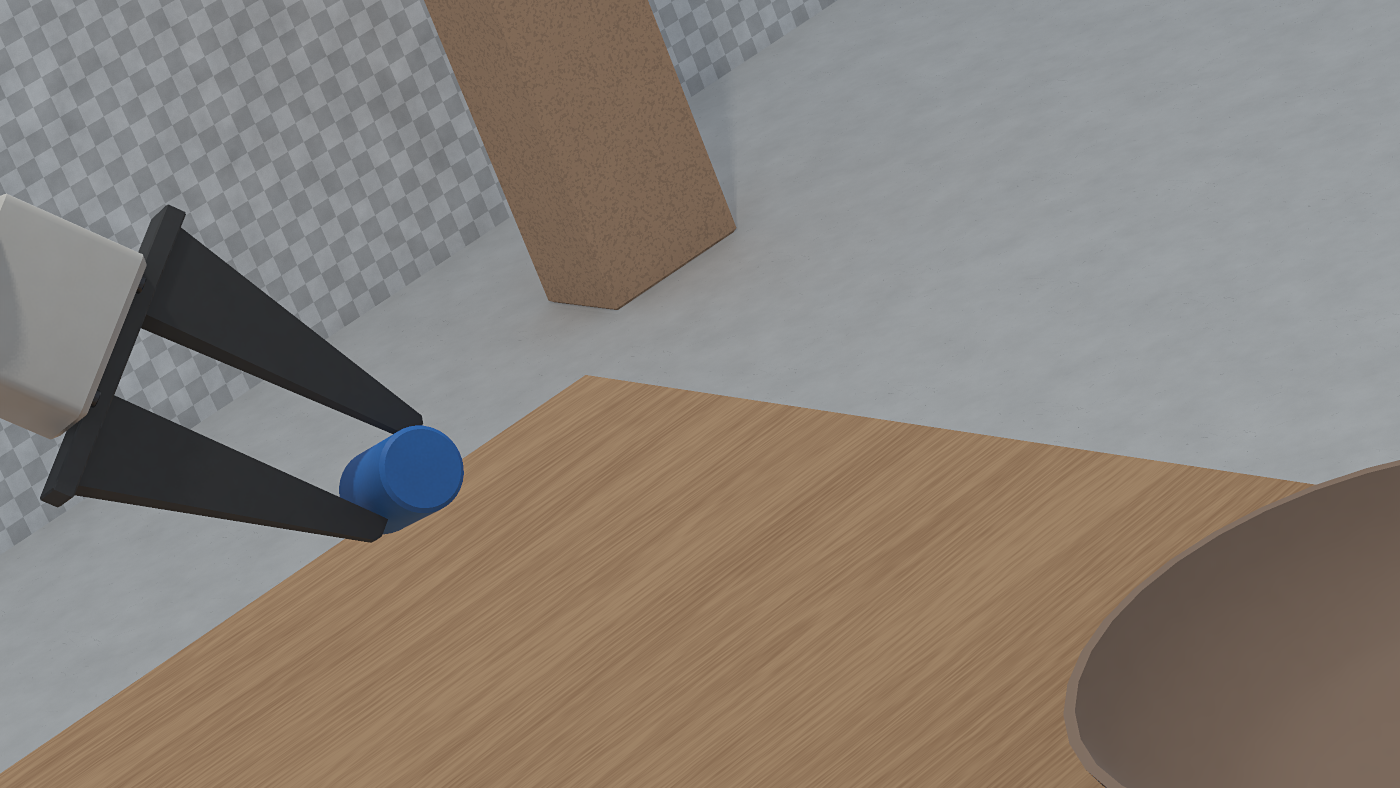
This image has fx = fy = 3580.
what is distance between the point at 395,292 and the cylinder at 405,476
About 3.44 metres.
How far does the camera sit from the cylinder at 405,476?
About 0.97 metres.
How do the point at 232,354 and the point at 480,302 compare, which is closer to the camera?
The point at 232,354.
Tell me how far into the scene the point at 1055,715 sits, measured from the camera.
About 0.99 metres.
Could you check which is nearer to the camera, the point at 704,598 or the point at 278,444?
The point at 704,598.
